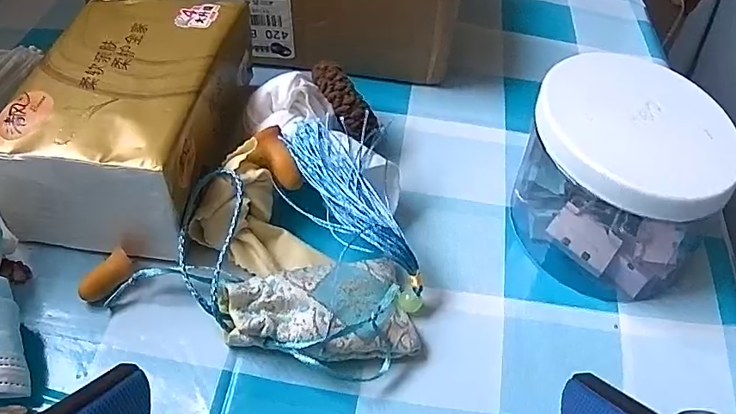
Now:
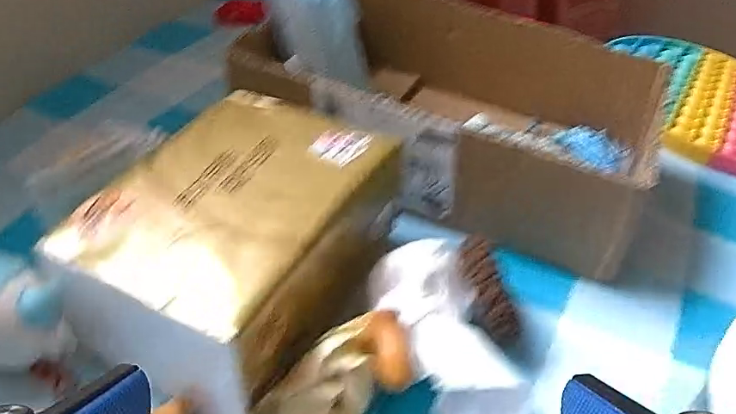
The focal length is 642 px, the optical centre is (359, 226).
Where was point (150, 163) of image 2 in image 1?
[45, 65]
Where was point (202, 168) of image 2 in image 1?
[92, 57]
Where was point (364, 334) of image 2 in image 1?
[256, 151]
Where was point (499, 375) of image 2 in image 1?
[367, 162]
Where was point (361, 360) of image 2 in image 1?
[258, 172]
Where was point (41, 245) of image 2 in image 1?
out of view
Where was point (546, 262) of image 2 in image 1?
[383, 76]
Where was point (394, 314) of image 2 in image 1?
[276, 129]
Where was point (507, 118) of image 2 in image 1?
out of view
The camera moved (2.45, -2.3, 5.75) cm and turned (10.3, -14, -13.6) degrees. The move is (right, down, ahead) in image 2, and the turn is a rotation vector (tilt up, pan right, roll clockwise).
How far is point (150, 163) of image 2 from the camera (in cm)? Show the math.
Match in image 1: (45, 65)
Lens distortion: too large to triangulate
Depth ≈ 25.8 cm
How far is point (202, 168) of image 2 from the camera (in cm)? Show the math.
Match in image 1: (92, 57)
Lens distortion: too large to triangulate
Depth ≈ 25.6 cm
